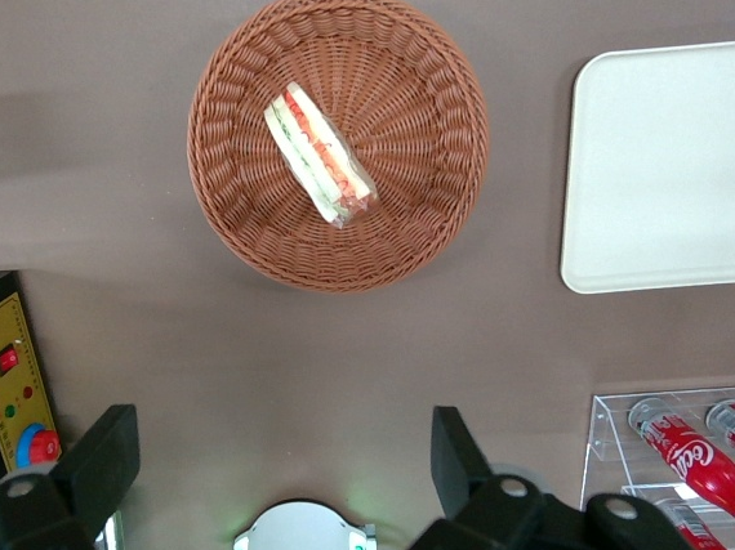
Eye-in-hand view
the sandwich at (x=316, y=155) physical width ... 5.3 cm
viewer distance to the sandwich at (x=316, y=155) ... 45.1 cm
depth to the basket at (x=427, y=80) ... 50.1 cm
